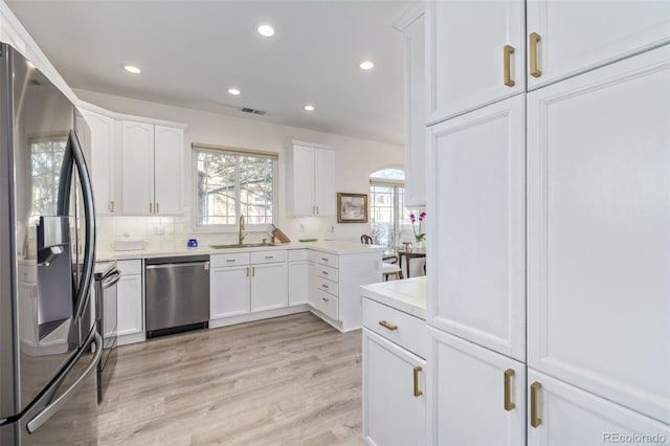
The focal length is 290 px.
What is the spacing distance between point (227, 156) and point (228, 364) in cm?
282

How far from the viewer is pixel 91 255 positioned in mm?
1229

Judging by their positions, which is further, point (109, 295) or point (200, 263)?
point (200, 263)

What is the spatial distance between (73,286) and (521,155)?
1.67 metres

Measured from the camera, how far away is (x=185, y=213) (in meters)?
3.85

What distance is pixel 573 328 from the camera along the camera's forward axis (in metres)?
0.79

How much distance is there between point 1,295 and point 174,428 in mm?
1471

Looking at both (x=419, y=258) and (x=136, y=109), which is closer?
(x=136, y=109)

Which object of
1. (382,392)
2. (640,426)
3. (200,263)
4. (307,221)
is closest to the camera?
(640,426)

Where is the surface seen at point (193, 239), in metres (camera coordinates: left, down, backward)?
(1.86, 0.21, -3.78)

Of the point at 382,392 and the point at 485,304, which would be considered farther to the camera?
the point at 382,392

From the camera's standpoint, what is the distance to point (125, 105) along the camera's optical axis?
3.47 metres

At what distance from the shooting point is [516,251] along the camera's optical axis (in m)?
0.89

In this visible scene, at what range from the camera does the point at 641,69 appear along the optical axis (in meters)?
0.66

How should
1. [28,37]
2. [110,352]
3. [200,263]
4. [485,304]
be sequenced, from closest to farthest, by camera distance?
[485,304]
[28,37]
[110,352]
[200,263]

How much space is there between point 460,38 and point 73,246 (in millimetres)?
1705

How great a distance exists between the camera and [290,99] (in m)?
3.60

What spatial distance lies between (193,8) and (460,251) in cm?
237

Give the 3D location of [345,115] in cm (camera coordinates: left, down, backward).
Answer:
(-16, -156, -418)

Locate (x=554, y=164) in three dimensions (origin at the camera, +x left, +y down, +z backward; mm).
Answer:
(-622, -165, -816)

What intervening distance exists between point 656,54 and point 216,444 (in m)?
2.41

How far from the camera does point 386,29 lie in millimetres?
2262

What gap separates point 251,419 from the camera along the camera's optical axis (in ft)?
6.18
